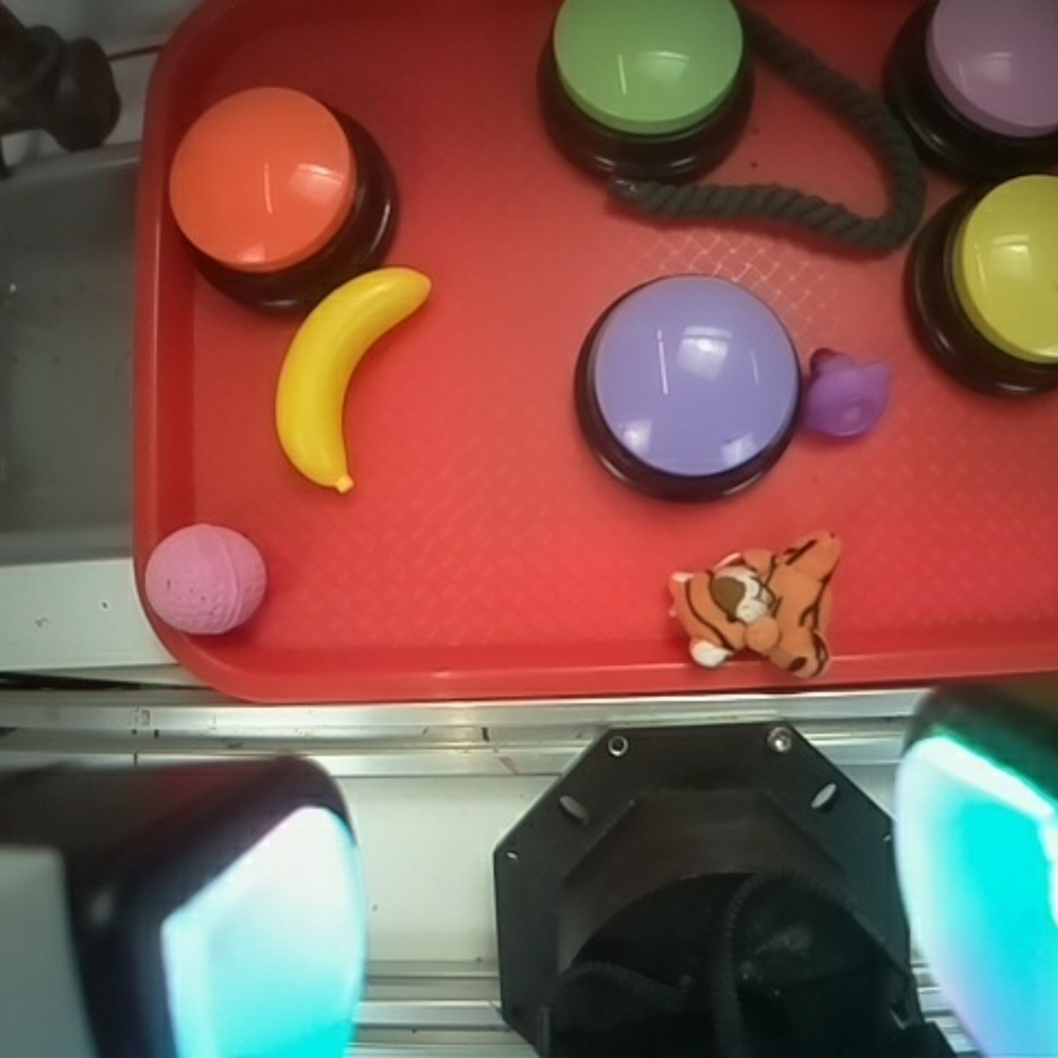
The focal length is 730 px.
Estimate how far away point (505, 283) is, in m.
0.295
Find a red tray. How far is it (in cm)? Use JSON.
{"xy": [477, 631], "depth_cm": 28.8}
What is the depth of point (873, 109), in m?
0.292
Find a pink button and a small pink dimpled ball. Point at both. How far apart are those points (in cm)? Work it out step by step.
Pink button: pixel (1008, 73), depth ~ 26.4 cm
Small pink dimpled ball: pixel (208, 578), depth ~ 25.7 cm
Gap in the image plane ~ 35.5 cm
Depth gap = 26.4 - 25.7 = 0.7 cm
Distance = sqrt(gap in the image plane**2 + depth gap**2) = sqrt(35.5**2 + 0.7**2) = 35.5 cm
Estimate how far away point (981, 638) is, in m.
0.285
